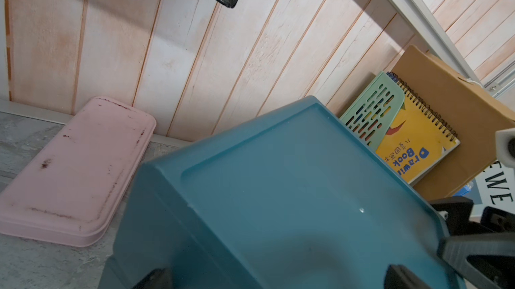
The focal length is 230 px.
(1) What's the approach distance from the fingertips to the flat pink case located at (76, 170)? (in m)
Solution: Looks like 0.152 metres.
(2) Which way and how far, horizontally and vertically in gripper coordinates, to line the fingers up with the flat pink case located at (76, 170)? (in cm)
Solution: The sideways and vertical offset from the gripper's axis to the flat pink case located at (76, 170) is 22.5 centimetres left and 4.9 centimetres down.
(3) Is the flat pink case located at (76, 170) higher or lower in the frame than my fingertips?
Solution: The flat pink case located at (76, 170) is higher in the frame.
